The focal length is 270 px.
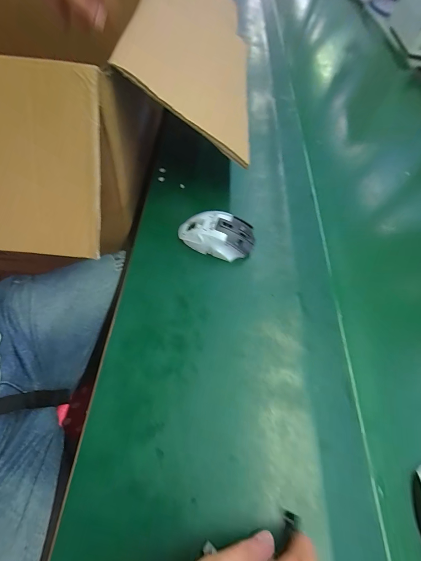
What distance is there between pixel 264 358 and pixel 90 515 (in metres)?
0.238

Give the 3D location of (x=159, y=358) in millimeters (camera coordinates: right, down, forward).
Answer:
(-64, 96, 331)

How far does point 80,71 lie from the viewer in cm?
31.2

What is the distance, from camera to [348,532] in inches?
10.38

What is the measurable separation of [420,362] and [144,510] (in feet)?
3.754

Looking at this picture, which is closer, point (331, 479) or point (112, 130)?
point (331, 479)

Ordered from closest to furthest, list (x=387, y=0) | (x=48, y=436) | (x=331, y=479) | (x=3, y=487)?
(x=331, y=479) → (x=3, y=487) → (x=48, y=436) → (x=387, y=0)

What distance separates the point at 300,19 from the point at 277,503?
5.451 feet

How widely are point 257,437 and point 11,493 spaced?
0.299 m

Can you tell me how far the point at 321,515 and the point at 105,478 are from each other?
212mm

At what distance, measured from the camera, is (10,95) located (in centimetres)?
39.3

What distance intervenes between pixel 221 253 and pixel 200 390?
19.5 cm

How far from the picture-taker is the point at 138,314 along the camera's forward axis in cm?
36.7

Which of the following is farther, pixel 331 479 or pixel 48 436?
pixel 48 436

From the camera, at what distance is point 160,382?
1.044 feet

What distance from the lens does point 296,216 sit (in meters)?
0.479

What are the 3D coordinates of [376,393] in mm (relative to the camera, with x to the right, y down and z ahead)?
(651, 449, 1142)

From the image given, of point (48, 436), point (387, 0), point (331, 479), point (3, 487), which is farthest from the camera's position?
point (387, 0)

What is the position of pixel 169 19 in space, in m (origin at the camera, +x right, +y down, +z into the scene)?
(-0.097, -0.611, 0.638)

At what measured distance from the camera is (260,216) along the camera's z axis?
470 millimetres

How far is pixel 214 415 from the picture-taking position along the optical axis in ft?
1.013

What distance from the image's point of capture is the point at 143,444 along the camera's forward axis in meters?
0.286

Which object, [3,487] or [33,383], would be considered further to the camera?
[33,383]
